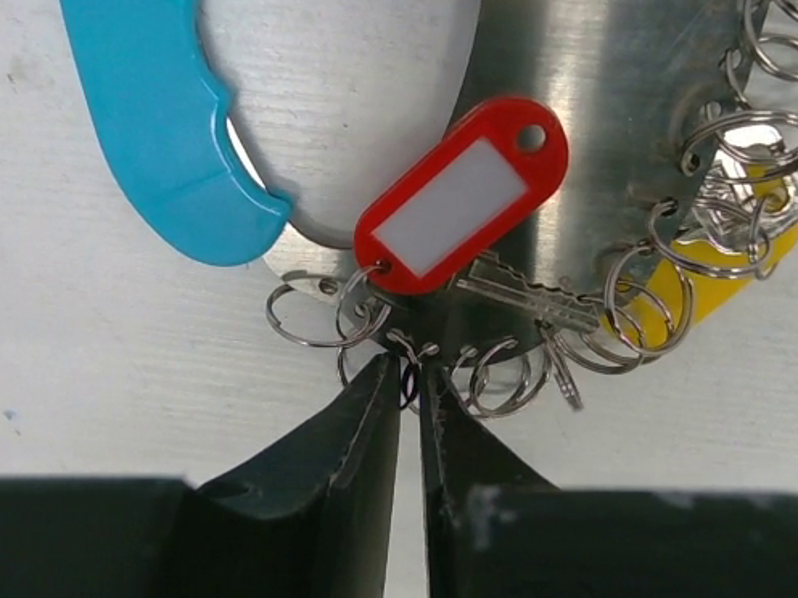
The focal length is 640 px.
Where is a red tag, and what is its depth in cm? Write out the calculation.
Pixel: (499, 164)
Endpoints: (371, 276), (554, 115)
Size in the image = sqrt((554 - 371)^2 + (276 - 115)^2) = 244 px
Physical size ≈ 5.0 cm
Distance from the camera = focal length * physical size / size in the image = 640 * 5.0 / 244 = 13.1 cm
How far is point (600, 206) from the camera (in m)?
0.131
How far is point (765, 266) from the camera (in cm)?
13.7
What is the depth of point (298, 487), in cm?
7.5
